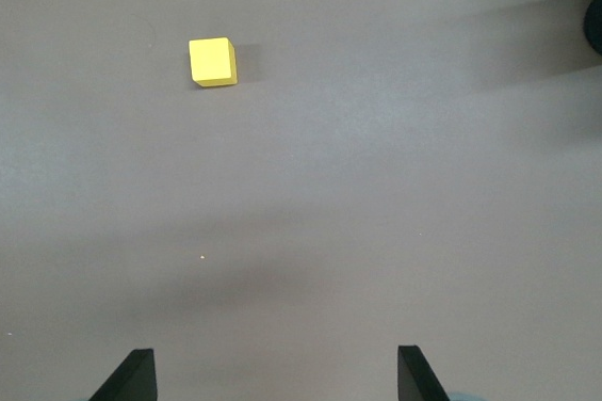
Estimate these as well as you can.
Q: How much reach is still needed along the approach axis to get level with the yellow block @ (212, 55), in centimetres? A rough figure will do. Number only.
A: 37
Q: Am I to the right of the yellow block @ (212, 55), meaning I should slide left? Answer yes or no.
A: Yes
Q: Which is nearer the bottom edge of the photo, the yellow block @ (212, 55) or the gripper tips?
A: The gripper tips
